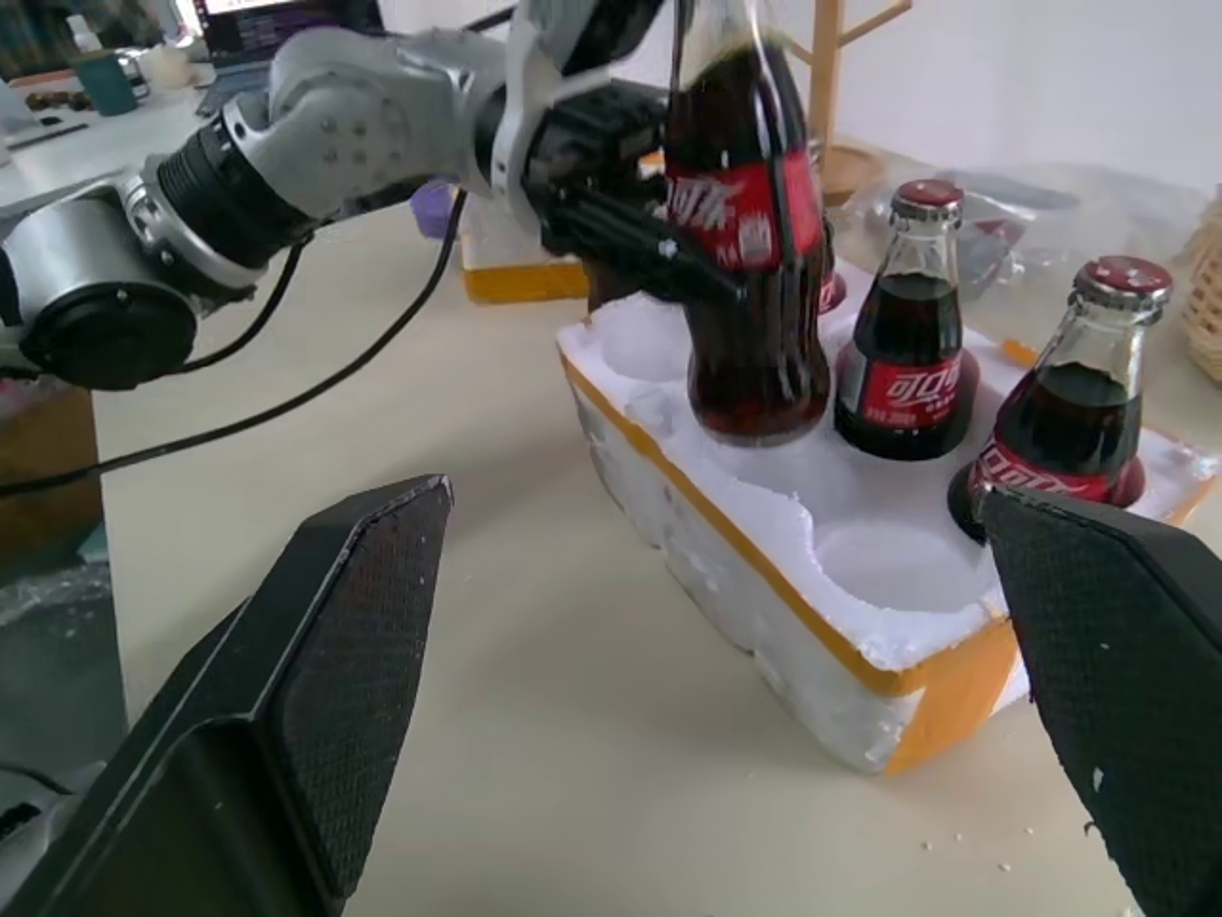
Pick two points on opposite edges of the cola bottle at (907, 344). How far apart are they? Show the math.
True size ≈ 11.8 cm
Edge pixels: (902, 459), (915, 183)
Size in pixels = sqrt((915 - 902)^2 + (459 - 183)^2) = 276 px
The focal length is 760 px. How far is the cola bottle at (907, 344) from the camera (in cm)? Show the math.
Depth = focal length * true size / size in pixels = 760 * 11.8 / 276 = 32.5 cm
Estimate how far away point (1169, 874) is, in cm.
6.7
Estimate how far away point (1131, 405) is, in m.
0.263
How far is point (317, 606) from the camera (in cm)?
6.6
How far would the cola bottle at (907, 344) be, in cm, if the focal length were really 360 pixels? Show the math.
Depth = focal length * true size / size in pixels = 360 * 11.8 / 276 = 15.4 cm
